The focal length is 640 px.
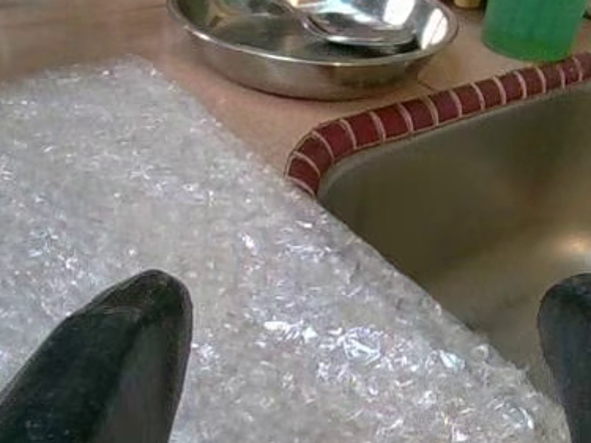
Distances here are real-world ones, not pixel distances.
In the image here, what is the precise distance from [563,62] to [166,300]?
0.390 meters

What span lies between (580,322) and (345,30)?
346 mm

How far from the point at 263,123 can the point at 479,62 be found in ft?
0.537

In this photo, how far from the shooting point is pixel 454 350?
171 mm

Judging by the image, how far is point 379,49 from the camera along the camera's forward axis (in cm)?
39.5

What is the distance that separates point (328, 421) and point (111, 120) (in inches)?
7.04

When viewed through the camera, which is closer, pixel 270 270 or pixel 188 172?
pixel 270 270

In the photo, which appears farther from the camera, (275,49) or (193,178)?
(275,49)

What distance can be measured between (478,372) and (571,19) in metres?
0.305

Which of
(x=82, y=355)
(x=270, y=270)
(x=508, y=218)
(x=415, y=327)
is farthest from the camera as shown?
(x=508, y=218)

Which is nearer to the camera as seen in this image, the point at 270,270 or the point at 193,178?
the point at 270,270

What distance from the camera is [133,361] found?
73 mm

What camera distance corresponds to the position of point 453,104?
35.9 cm

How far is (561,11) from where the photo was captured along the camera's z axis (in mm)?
387

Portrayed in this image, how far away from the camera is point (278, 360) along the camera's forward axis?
0.168 metres

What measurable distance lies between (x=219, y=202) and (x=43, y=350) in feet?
0.516

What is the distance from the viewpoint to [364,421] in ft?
0.497

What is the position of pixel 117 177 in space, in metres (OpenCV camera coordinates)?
(-0.067, -0.016, 0.242)

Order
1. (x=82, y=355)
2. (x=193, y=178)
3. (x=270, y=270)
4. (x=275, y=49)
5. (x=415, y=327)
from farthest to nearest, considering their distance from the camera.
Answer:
(x=275, y=49) → (x=193, y=178) → (x=270, y=270) → (x=415, y=327) → (x=82, y=355)

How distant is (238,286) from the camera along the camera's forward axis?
0.632 feet

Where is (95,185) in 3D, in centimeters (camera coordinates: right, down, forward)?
(-7.3, -1.3, 23.7)

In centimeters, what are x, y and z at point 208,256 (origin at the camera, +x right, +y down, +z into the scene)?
(-2.8, 1.1, 20.4)

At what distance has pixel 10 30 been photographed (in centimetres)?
40.0
